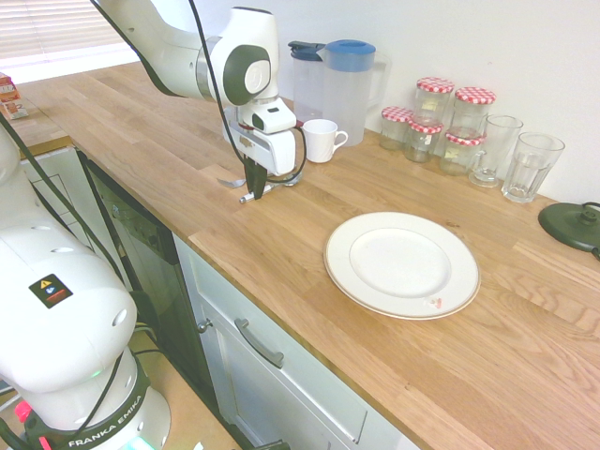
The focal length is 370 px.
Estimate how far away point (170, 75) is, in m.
0.542
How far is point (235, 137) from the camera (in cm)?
72.9
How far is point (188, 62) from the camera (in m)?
0.523
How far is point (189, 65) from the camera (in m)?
0.523
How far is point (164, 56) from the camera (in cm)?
53.1
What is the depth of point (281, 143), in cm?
63.0
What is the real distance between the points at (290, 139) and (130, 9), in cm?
29.2
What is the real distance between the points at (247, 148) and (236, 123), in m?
0.053
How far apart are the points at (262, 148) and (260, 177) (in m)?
0.083
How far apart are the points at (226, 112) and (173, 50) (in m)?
0.200
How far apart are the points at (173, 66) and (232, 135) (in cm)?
21.5
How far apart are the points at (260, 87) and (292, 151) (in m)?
0.130
